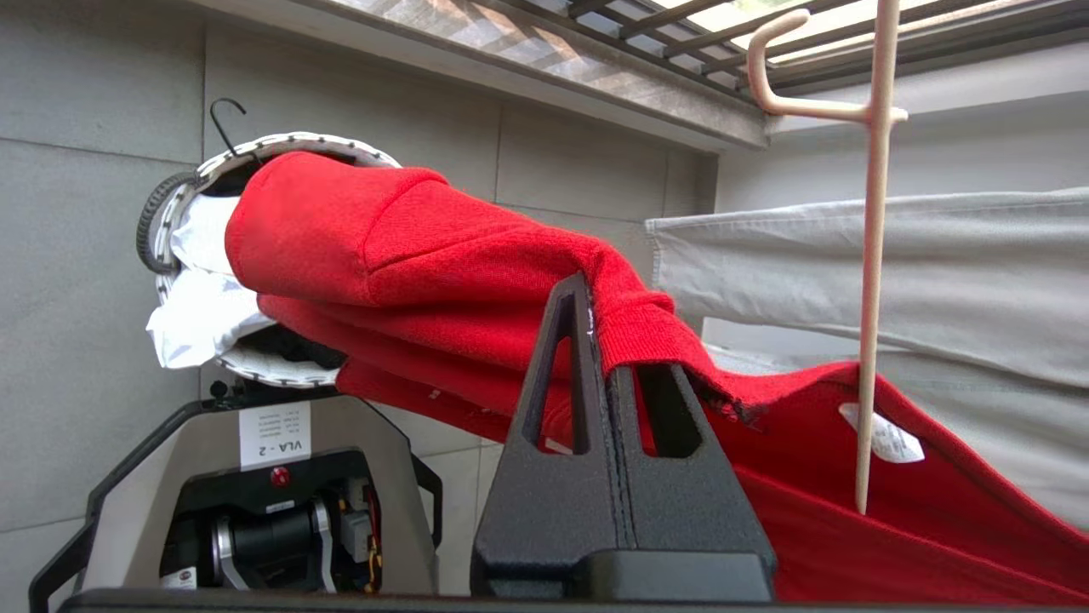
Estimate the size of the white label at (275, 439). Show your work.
Actual size ~ 9.5 cm
Edge pixels: (271, 406), (279, 463)
Size in pixels = sqrt((279 - 271)**2 + (463 - 406)**2) = 58 px
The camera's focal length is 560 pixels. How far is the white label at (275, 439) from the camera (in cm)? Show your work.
Distance = focal length * actual size / size in pixels = 560 * 9.5 / 58 = 91.7 cm
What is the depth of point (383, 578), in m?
1.07
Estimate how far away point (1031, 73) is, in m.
1.08
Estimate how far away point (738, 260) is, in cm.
93.4
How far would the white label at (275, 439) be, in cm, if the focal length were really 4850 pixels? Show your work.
Distance = focal length * actual size / size in pixels = 4850 * 9.5 / 58 = 794.4 cm
